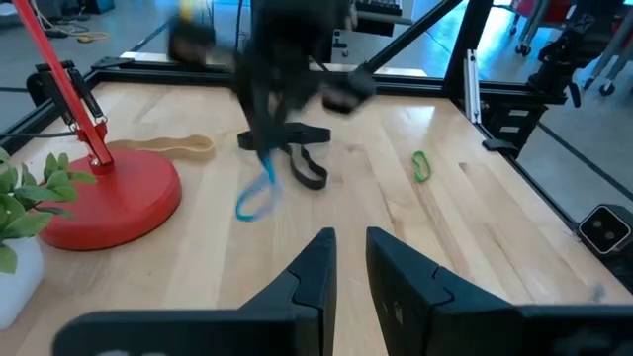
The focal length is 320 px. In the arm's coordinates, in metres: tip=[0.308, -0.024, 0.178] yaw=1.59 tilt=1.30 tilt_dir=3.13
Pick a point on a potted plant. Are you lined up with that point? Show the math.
Potted plant: at (25, 217)
Where the gripper would land, going straight down: below the image
Offset right in the image ≈ -0.196 m
Offset up in the image ≈ 0.077 m
Image right, in the arm's axes = (cos(yaw), sin(yaw)) = (cos(1.59), sin(1.59)) = (-0.019, 1.000)
Image up, in the arm's axes = (-sin(yaw), cos(yaw)) = (-1.000, -0.019)
Move = offset right × image right + offset up × image up = -0.196 × (-0.019, 1.000) + 0.077 × (-1.000, -0.019) = (-0.073, -0.197) m
Target = tip + move = (0.308, -0.024) + (-0.073, -0.197) = (0.235, -0.221) m
Distance to move = √((-0.073)² + (-0.197)²) = 0.210 m
Lined up (within 0.02 m)? 0.210 ≥ 0.02, so no
